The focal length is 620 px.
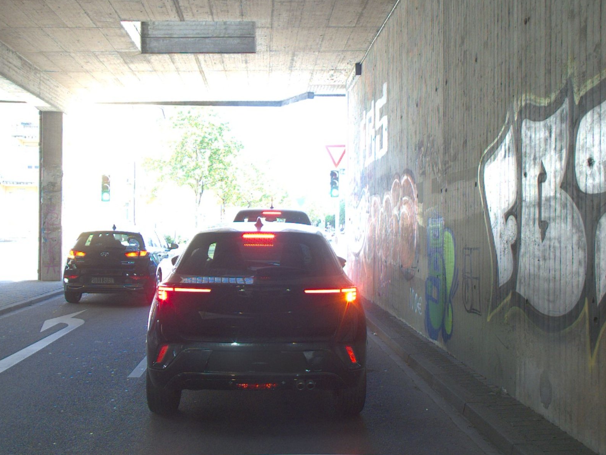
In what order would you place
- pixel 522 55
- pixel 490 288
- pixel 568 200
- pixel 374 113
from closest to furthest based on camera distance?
pixel 568 200, pixel 522 55, pixel 490 288, pixel 374 113

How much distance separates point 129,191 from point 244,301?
186 feet

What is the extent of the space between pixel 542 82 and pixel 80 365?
531 cm

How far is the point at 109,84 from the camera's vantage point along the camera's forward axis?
15030 millimetres

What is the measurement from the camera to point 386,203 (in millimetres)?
11069

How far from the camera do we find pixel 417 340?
7965 millimetres

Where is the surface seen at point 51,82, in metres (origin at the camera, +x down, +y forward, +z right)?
(-3.20, 14.21, -5.84)

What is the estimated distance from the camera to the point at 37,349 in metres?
7.50

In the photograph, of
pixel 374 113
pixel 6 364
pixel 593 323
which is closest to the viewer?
pixel 593 323

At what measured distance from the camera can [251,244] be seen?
505cm

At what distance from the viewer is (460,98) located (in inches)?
276

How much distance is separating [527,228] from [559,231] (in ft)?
1.86

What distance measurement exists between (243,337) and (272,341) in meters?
0.23

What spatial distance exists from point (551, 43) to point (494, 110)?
1.21 m

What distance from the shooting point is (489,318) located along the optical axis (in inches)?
240

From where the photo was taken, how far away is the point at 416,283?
8.90m

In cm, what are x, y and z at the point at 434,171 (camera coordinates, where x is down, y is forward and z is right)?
(-69, 802, 169)

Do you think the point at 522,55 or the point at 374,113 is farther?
the point at 374,113

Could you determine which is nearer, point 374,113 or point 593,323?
point 593,323

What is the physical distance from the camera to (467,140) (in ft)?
22.2

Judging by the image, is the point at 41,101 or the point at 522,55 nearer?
the point at 522,55

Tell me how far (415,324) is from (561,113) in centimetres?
483

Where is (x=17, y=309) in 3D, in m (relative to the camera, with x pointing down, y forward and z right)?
(1.38, 10.78, -5.03)
